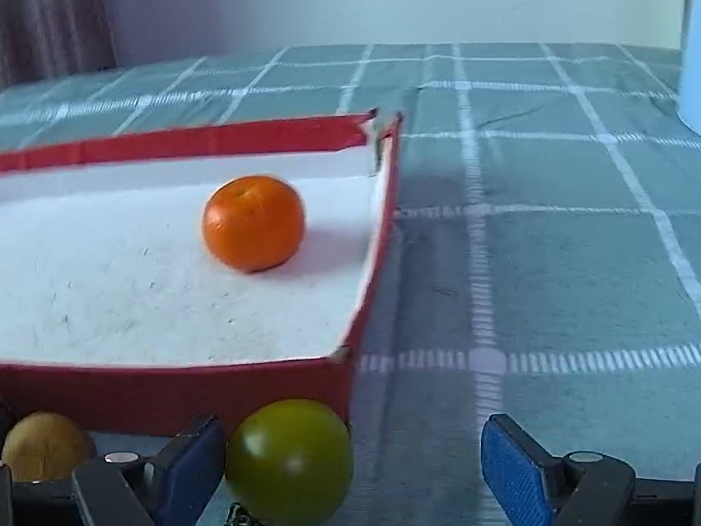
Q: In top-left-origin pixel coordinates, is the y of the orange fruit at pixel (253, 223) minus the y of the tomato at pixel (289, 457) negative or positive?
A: negative
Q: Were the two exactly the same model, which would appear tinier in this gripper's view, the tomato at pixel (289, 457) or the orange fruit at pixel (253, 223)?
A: the orange fruit
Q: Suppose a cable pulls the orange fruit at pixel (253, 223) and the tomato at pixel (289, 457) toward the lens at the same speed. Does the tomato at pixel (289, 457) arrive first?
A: yes
